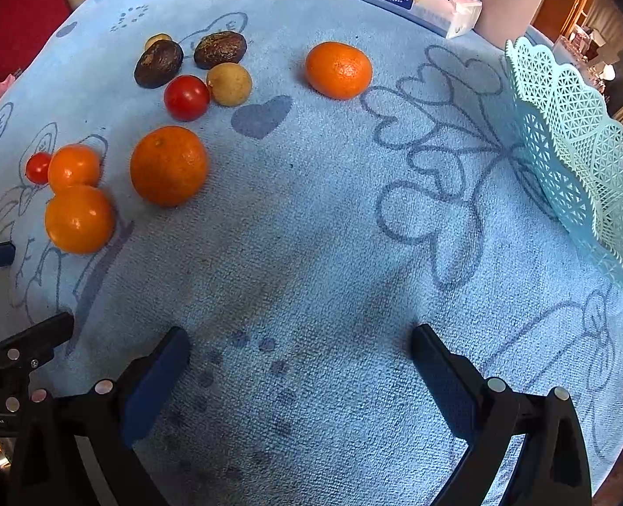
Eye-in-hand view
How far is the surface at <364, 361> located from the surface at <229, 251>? approx. 6.9 centimeters
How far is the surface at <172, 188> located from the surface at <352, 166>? approx. 8.1 centimeters
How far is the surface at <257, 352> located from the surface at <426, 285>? approx. 7.2 centimeters
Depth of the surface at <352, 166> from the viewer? approx. 12.1 centimeters
